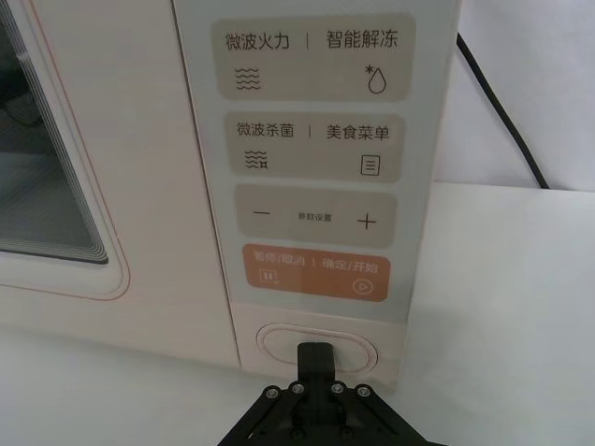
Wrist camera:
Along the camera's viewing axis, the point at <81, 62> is 4.9 in out.
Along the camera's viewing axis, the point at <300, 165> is 4.9 in out.
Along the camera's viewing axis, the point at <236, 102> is 4.7 in out.
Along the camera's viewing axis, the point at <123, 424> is 7.4 in out.
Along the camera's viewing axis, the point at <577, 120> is 13.8 in out.
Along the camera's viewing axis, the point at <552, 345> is 8.6 in out.
